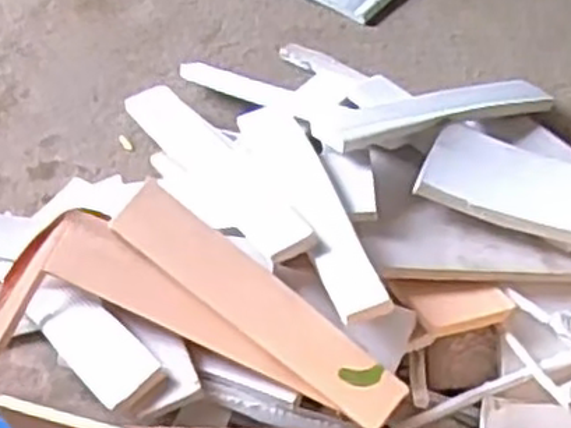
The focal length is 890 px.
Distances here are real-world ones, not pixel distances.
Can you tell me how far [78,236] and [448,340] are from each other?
1.083 feet

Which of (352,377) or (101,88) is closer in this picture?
(352,377)

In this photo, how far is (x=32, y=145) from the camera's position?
0.986 meters

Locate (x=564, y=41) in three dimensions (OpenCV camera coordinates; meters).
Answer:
(0.328, -0.203, 1.052)

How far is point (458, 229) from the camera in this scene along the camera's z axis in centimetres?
79.9

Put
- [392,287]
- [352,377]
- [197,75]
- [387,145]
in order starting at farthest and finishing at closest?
[197,75], [387,145], [392,287], [352,377]

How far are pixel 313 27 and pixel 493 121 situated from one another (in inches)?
11.09

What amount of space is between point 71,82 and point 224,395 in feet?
1.582

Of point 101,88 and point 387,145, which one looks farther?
point 101,88

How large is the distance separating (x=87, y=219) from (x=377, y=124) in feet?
0.932

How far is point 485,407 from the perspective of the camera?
2.266ft

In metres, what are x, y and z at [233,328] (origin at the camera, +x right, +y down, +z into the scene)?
(-0.042, 0.094, 0.731)

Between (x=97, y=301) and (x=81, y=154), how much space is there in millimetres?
246

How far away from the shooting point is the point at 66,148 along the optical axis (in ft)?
3.213

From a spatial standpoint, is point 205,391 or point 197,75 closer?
point 205,391

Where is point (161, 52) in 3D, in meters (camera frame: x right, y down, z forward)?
(-0.149, -0.194, 1.075)

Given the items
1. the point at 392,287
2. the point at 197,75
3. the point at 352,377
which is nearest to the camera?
the point at 352,377

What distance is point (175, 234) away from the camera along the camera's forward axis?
2.468 feet

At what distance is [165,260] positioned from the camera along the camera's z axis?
2.474 ft

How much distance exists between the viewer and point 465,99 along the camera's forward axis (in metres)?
0.911

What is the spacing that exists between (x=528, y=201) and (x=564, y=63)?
281mm

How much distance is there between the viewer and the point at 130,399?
27.83 inches

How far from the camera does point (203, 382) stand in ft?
2.407
